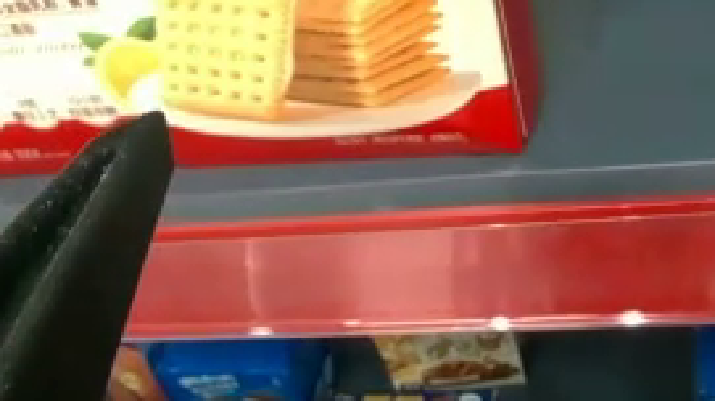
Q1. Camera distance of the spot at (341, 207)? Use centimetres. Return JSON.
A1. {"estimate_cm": 26.8}

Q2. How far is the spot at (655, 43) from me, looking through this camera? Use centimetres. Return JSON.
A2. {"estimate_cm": 27.7}

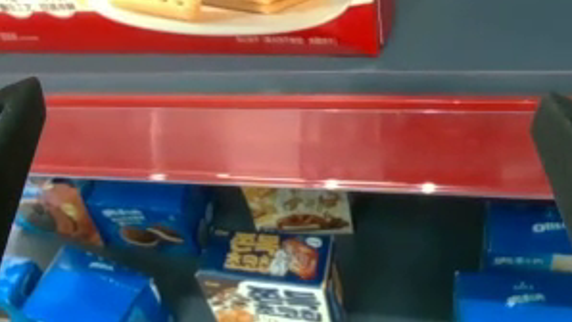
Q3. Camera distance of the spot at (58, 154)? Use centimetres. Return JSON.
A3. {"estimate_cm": 28.1}

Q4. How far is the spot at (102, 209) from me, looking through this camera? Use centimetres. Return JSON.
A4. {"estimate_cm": 64.9}

